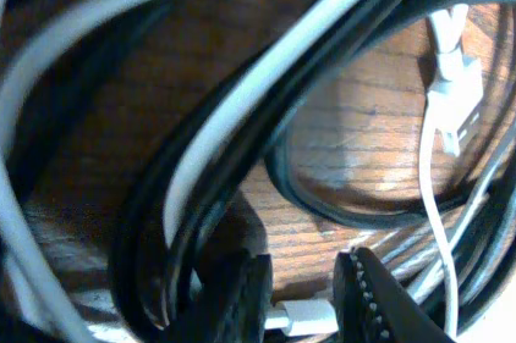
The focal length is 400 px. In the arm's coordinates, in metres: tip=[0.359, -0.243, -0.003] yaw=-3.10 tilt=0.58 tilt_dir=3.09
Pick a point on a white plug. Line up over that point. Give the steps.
White plug: pixel (302, 317)
Going straight down, the gripper lands at: (282, 253)
Offset right in the picture ≈ 0.001 m
Offset up in the picture ≈ -0.018 m
Picture right, in the arm's axes = (cos(yaw), sin(yaw)) = (cos(-3.10), sin(-3.10)) = (-0.999, -0.042)
Picture up, in the arm's axes = (-sin(yaw), cos(yaw)) = (0.042, -0.999)
Move = offset right × picture right + offset up × picture up = 0.001 × (-0.999, -0.042) + (-0.018) × (0.042, -0.999) = (-0.002, 0.018) m
Target = tip + move = (0.359, -0.243) + (-0.002, 0.018) = (0.357, -0.225) m
Length of the move = √((-0.002)² + 0.018²) = 0.018 m
Lined up before moving (within 0.02 m)? 0.018 < 0.02, so yes
